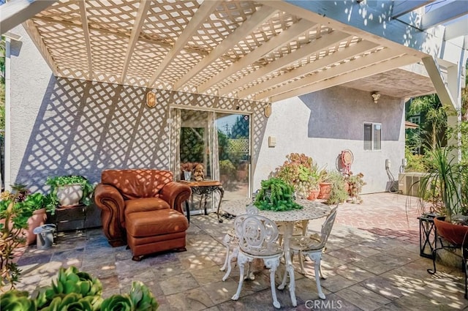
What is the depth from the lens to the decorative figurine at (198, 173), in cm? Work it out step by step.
Edges: (198, 163), (198, 181)
Real size across the view: about 39.3 cm
Size in the image = 181 - 163 = 18 px
Focal length: about 250 px
Depth = focal length * real size / size in the image = 250 * 39.3 / 18 = 545.8 cm
